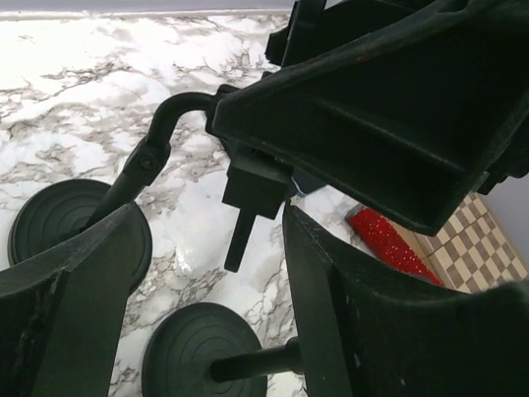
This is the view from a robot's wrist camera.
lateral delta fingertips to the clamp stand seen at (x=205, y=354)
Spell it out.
Left: one centimetre
